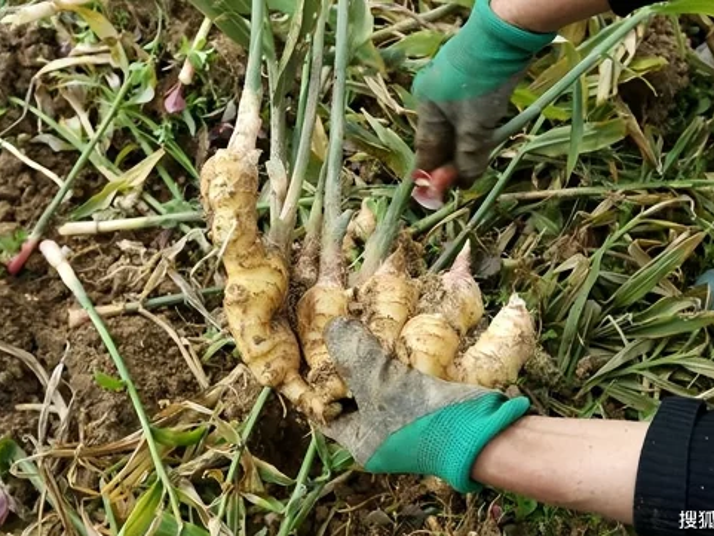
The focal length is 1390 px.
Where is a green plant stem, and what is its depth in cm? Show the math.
Location: (500, 135)
Endpoints: (355, 281), (652, 11)
Apparent span = sqrt((652 - 355)^2 + (281 - 11)^2) = 401 px
Physical span: about 31.6 cm
Depth = focal length * physical span / apparent span = 1390 * 31.6 / 401 = 109.5 cm
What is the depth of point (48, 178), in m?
1.302
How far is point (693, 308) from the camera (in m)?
1.255
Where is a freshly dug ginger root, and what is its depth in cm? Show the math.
Location: (254, 279)
Endpoints: (218, 152), (302, 410)
Apparent span = sqrt((302 - 218)^2 + (410 - 152)^2) = 271 px
Physical span: about 19.8 cm
Depth = focal length * physical span / apparent span = 1390 * 19.8 / 271 = 101.6 cm
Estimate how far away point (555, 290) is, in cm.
123.9
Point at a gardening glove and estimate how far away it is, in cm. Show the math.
Location: (411, 413)
Endpoints: (327, 348), (481, 449)
Apparent span = sqrt((481 - 327)^2 + (449 - 348)^2) = 184 px
Physical span: about 12.6 cm
Depth = focal length * physical span / apparent span = 1390 * 12.6 / 184 = 95.2 cm
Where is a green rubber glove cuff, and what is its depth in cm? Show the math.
Location: (449, 440)
Endpoints: (370, 471), (530, 403)
Apparent span = sqrt((530 - 370)^2 + (471 - 403)^2) = 174 px
Physical span: about 11.6 cm
Depth = focal length * physical span / apparent span = 1390 * 11.6 / 174 = 92.7 cm
